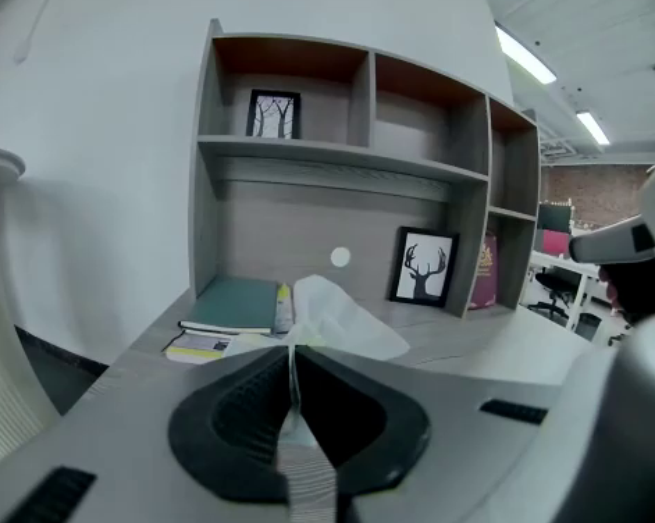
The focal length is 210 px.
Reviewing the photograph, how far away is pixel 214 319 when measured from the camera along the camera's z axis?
0.299m

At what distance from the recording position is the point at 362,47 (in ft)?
0.937

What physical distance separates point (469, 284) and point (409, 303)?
16.0 cm

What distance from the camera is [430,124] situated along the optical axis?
486 millimetres

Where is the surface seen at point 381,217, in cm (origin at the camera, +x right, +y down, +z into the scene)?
(13.7, -10.7, 51.9)

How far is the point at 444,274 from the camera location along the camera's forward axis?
1.786 feet

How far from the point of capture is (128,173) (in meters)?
0.345

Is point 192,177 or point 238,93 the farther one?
point 238,93

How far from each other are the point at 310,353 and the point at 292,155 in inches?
14.99

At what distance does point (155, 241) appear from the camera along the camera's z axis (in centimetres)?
40.7

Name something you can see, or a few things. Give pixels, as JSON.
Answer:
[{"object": "loose sheet", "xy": [345, 317]}]

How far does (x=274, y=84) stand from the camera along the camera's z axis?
0.377 metres

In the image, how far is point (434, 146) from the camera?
50.5 centimetres

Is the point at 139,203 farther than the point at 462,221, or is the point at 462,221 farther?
the point at 462,221

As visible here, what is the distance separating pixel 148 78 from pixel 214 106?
0.861ft

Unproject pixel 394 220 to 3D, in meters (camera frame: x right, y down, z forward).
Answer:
(0.171, -0.101, 0.529)

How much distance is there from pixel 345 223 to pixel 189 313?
0.382 metres
